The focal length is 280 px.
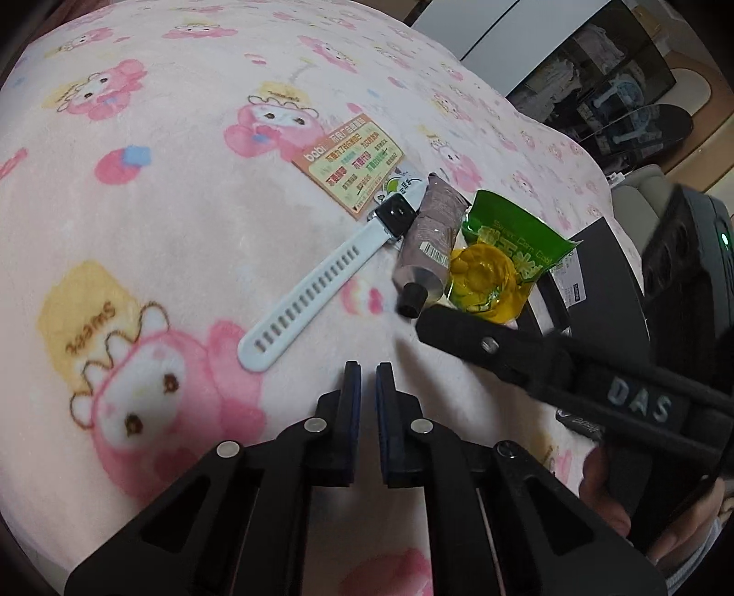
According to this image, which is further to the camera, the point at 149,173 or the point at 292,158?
the point at 292,158

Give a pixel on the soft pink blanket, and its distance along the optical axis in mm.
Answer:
[138, 229], 85 mm

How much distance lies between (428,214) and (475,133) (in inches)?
12.39

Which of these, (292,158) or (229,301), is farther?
(292,158)

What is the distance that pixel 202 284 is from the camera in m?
0.096

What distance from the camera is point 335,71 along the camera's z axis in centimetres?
23.3

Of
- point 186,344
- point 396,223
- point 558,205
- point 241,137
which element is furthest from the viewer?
point 558,205

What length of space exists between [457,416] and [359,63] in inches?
16.55

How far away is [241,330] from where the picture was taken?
3.94 inches

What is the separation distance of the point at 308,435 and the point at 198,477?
0.034m

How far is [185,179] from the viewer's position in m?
0.105

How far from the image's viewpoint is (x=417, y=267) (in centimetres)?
15.5

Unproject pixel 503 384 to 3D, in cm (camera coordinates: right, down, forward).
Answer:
(9.4, 5.9, 17.1)

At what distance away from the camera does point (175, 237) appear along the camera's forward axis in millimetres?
95

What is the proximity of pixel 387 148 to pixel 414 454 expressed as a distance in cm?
21.8

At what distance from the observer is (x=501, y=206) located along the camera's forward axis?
215mm

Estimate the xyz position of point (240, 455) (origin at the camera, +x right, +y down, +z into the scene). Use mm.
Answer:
(-33, 41, 60)

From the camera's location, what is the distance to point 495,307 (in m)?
0.184
